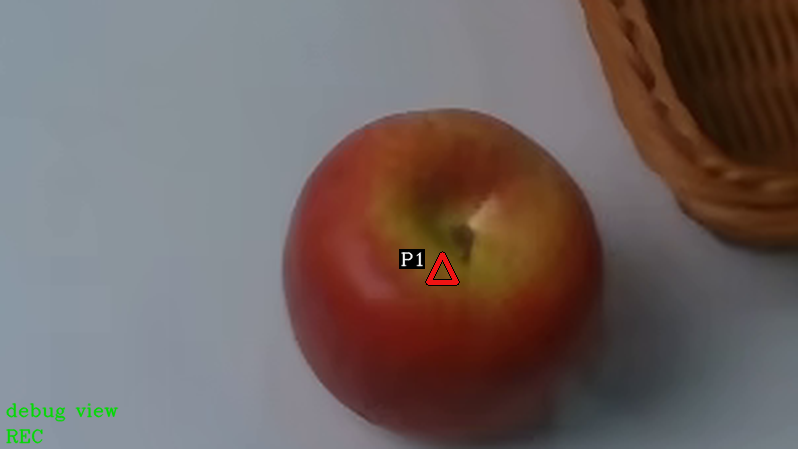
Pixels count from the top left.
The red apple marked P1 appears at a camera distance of 38.1 centimetres.
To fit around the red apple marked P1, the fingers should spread 7.7 centimetres.
